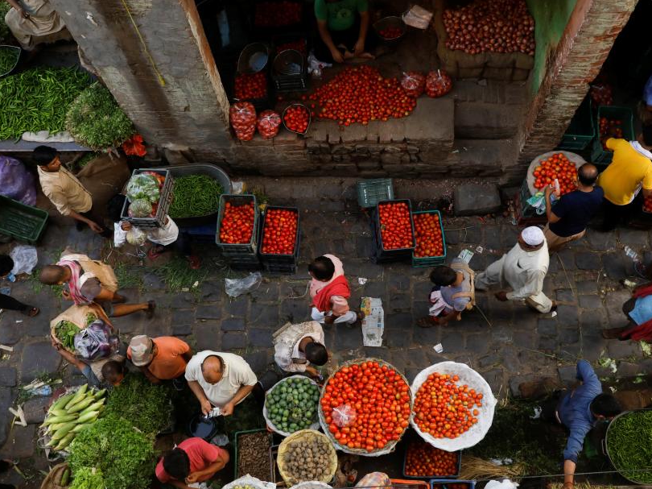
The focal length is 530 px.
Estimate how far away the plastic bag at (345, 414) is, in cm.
551.6
